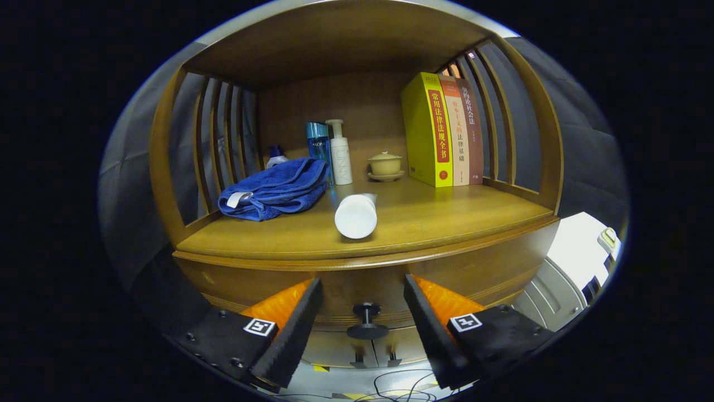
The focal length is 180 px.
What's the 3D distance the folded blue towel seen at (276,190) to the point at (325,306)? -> ~0.183 m
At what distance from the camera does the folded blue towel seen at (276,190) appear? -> ~0.235 m
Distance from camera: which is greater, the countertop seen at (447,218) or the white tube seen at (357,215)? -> The countertop
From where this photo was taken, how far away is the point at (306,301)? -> ~0.103 m
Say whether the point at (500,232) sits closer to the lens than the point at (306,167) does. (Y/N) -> Y
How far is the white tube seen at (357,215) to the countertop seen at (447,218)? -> ~0.102 m
